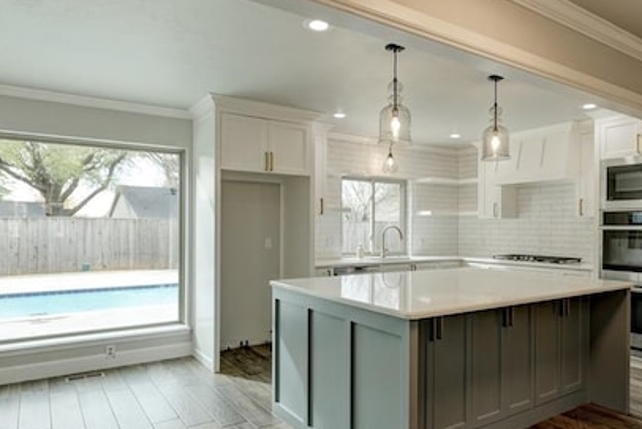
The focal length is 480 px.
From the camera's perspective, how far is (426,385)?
2557 millimetres

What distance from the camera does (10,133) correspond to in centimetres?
423

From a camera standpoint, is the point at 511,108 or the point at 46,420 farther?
the point at 511,108

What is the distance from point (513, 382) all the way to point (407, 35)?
2.21m

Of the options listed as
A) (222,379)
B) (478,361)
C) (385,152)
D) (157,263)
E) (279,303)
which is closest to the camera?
(478,361)

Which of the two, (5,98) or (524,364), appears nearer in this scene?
(524,364)

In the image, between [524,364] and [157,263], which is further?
[157,263]

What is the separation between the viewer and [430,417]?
2.58 m

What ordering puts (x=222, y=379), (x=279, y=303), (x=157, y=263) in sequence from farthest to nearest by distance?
(x=157, y=263)
(x=222, y=379)
(x=279, y=303)

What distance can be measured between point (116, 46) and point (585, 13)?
2.80 m

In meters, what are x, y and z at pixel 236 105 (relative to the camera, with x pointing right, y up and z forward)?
(-0.75, 0.98, 4.44)

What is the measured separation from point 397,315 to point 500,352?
109cm

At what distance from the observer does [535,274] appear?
3.62m

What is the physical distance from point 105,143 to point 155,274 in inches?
52.3

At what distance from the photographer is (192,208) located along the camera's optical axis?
4888mm

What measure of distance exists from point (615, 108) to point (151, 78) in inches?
130

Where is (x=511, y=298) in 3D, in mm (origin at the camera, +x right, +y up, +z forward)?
(1028, -452, 2518)

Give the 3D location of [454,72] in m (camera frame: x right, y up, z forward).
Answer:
(0.97, 1.02, 3.46)

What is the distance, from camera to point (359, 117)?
5103 mm

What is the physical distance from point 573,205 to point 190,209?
13.8 ft

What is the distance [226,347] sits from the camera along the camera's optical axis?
16.5ft

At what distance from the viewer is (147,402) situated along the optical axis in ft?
11.7

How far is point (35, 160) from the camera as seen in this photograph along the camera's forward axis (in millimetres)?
4393
